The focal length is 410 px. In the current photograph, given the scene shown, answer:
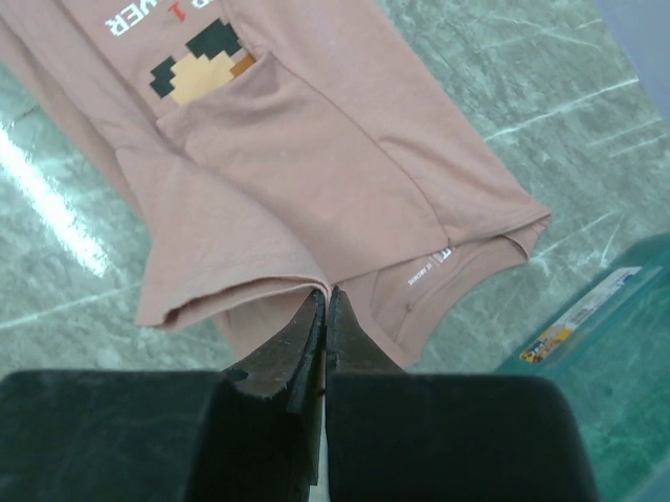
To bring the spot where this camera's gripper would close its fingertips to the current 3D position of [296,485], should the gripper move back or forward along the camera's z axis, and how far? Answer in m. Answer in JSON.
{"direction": "back", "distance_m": 0.076}

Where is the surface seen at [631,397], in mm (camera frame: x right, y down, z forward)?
(284, 147, 401)

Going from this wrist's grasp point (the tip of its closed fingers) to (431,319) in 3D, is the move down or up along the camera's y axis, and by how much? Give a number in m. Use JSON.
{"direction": "down", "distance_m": 0.041}

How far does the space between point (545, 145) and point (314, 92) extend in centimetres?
21.9

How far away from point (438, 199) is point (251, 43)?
0.196 m

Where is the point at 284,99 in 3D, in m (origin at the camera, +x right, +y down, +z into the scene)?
(-0.047, -0.120, 0.330)

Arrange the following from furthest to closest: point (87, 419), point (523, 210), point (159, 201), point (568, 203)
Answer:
point (568, 203)
point (523, 210)
point (159, 201)
point (87, 419)

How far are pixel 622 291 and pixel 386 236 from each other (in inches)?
7.53

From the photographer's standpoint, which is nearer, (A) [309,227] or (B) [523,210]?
(A) [309,227]

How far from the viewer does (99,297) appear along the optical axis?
307 millimetres

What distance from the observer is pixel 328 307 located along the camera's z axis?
12.5 cm

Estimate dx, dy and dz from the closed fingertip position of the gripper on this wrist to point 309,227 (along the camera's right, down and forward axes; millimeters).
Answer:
(-22, -36, 185)

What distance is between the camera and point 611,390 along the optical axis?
39.6 cm

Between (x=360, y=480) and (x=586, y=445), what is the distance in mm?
464

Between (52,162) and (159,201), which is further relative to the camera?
(52,162)

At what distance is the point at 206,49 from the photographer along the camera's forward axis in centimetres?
31.9

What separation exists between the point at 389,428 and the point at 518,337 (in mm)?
386

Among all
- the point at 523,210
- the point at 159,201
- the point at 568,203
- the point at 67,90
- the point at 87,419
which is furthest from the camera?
the point at 568,203

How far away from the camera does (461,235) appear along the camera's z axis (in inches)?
13.78

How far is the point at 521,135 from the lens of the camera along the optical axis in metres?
0.376

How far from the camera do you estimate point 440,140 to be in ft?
1.147

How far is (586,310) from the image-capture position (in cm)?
33.7

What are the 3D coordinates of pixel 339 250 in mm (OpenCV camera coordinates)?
(-3, 1, 338)

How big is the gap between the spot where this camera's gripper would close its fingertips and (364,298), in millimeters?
194

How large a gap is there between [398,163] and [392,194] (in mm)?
26

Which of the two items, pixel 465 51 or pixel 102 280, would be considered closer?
pixel 102 280

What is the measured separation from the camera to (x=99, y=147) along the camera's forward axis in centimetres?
30.2
